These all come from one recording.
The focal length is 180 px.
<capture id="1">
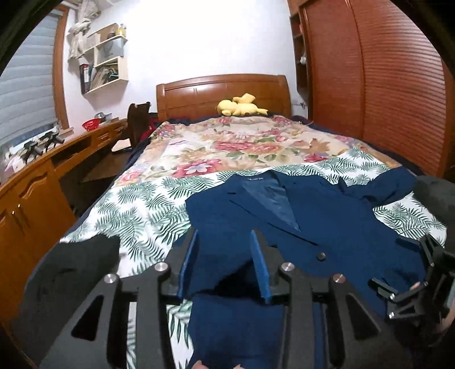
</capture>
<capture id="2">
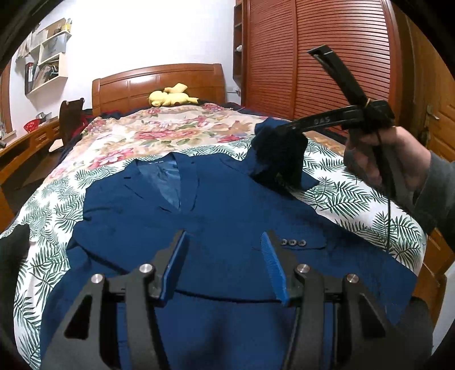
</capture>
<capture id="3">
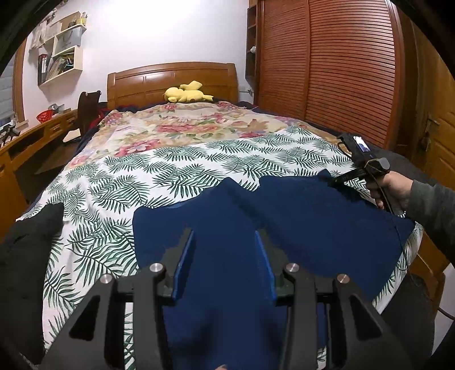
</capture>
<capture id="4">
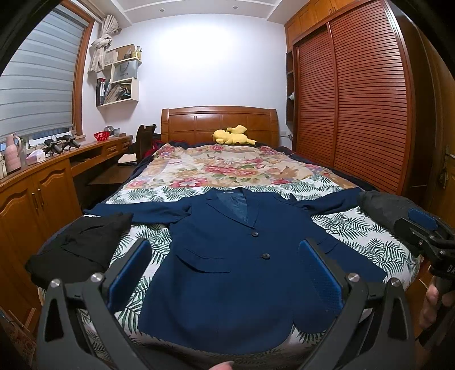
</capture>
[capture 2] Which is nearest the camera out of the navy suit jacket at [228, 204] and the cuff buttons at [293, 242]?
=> The cuff buttons
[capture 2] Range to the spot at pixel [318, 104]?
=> 854mm
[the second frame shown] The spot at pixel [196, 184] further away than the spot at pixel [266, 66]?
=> No
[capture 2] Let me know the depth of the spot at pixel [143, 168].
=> 482mm
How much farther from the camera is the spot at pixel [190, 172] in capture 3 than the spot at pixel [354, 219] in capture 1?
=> 167mm
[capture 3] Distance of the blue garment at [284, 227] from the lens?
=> 291mm
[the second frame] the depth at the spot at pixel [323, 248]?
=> 229mm
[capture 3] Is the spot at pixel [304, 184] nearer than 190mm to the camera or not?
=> No
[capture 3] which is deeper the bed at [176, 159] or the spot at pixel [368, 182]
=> The bed at [176, 159]
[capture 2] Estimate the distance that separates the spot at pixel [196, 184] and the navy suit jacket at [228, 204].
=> 113mm
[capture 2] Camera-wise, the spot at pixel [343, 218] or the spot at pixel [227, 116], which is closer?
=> The spot at pixel [343, 218]
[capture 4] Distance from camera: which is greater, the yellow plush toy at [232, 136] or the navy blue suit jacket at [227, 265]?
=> The yellow plush toy
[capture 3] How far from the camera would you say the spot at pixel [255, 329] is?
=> 146mm
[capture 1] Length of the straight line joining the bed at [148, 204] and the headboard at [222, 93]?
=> 1582mm
